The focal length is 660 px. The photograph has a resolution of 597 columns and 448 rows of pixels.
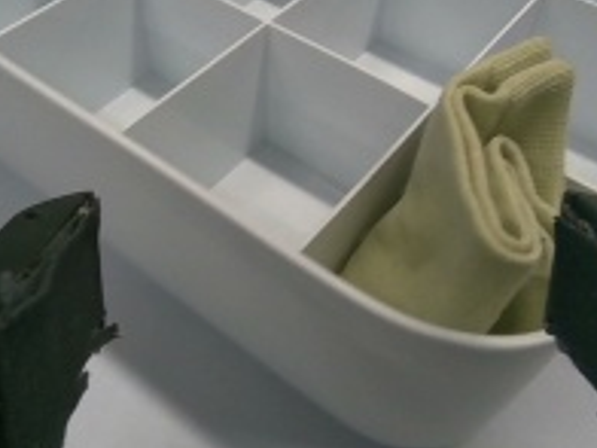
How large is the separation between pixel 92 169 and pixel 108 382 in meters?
0.066

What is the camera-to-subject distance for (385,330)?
0.418 feet

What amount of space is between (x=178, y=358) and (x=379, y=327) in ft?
0.305

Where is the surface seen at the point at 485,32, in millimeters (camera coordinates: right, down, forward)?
(71, -73, 252)

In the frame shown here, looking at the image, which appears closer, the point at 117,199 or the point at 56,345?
the point at 56,345

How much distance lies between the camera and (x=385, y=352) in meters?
0.136

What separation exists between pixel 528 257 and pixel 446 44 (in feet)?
0.529

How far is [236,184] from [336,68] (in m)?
0.060

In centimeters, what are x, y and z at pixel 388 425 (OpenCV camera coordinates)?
(2.2, 5.0, 17.0)

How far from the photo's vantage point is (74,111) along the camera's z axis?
15.1 cm

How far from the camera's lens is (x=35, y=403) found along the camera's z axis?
7.3 cm

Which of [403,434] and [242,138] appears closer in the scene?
[403,434]

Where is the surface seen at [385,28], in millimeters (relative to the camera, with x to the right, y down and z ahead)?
(37, -83, 281)

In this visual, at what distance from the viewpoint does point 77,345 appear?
0.085 metres

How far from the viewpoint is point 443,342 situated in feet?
0.403

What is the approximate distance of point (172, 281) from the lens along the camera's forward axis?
0.199m

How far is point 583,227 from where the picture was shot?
9.0 centimetres

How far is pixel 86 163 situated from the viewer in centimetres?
17.0

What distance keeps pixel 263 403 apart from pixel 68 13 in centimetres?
14.4

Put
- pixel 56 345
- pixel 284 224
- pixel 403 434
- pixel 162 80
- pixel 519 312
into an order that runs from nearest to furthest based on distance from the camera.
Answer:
pixel 56 345 → pixel 519 312 → pixel 403 434 → pixel 284 224 → pixel 162 80

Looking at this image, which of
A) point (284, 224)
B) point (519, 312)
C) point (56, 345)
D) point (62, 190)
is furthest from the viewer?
point (284, 224)

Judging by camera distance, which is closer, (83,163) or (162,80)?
(83,163)

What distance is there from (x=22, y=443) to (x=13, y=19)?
0.818 ft
